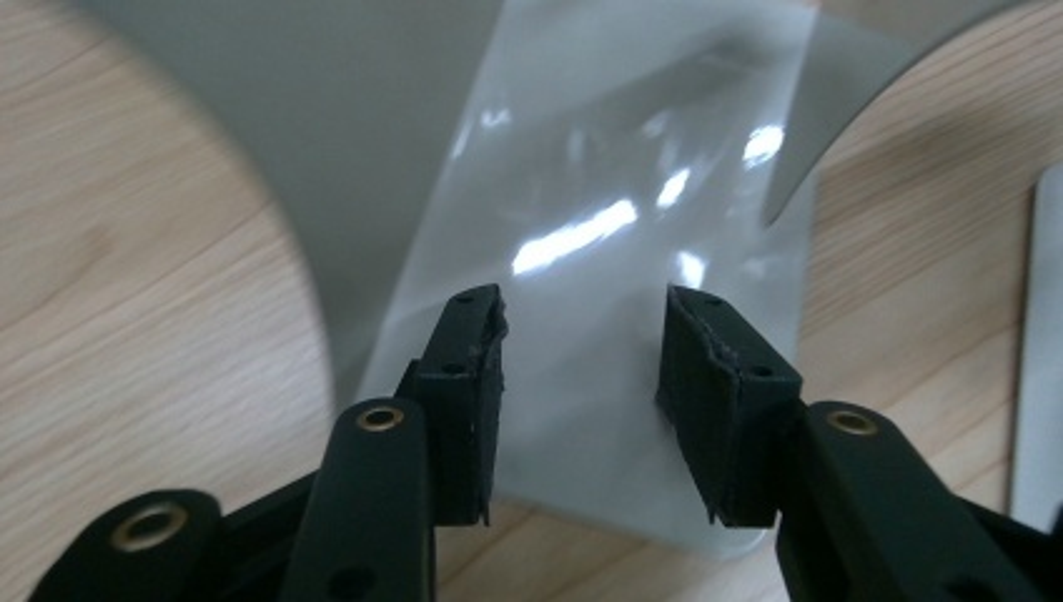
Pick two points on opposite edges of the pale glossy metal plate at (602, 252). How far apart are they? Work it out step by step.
Physical span: about 8.5 cm
Opposite edges: (422, 226), (803, 288)
Span in the image = sqrt((803 - 422)^2 + (288 - 226)^2) = 386 px
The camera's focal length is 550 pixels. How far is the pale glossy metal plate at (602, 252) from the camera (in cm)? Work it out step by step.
Distance from the camera = focal length * physical span / span in the image = 550 * 8.5 / 386 = 12.1 cm
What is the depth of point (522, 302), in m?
0.117
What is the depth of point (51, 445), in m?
0.107
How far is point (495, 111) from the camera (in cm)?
13.3
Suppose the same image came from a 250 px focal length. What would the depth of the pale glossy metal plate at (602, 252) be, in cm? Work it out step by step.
Distance from the camera = focal length * physical span / span in the image = 250 * 8.5 / 386 = 5.5 cm
